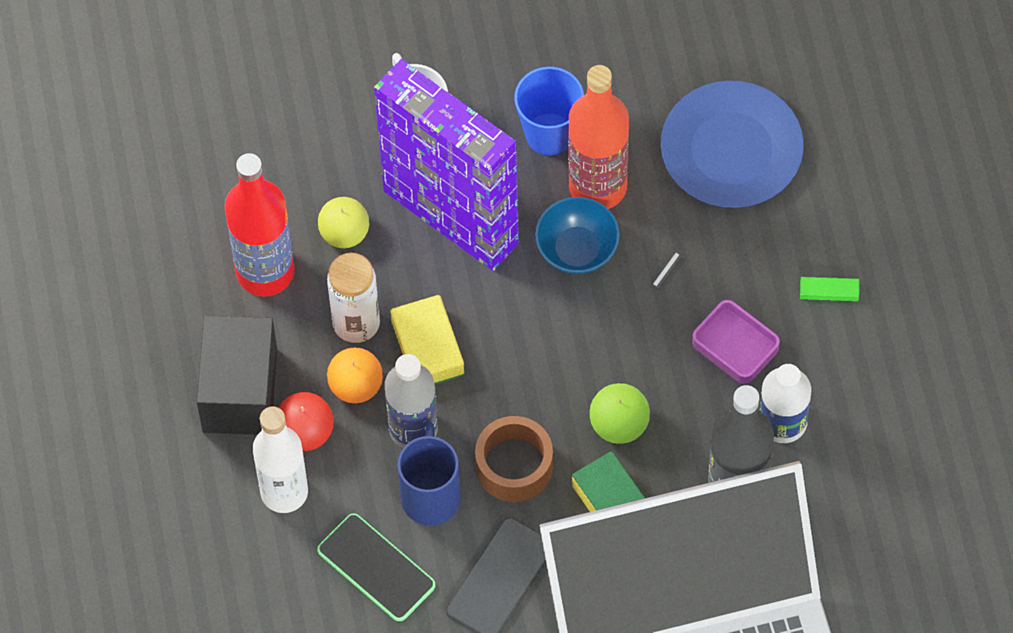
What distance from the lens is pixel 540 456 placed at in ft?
17.433

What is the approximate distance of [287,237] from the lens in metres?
5.321

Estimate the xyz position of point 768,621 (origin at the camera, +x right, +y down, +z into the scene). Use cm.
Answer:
(32.6, 37.9, 520.3)

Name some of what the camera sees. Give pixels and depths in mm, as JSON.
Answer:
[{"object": "cup", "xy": [547, 108], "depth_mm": 5504}]

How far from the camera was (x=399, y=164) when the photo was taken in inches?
210.92

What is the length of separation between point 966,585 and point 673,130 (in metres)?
0.728

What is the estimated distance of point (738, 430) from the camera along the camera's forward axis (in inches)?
199.60

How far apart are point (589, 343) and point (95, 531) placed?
0.675 metres

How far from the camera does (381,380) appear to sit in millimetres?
5320

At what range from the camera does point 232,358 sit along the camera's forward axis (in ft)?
17.291

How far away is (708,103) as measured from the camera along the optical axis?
5.511 metres

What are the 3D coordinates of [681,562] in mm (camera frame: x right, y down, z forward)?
(214, 302, 5147)

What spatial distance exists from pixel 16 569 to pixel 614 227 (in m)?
0.883

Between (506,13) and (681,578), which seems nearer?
(681,578)

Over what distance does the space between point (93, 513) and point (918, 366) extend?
3.498ft

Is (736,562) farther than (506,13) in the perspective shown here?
No

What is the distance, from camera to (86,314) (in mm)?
5406

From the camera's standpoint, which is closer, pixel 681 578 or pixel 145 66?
pixel 681 578
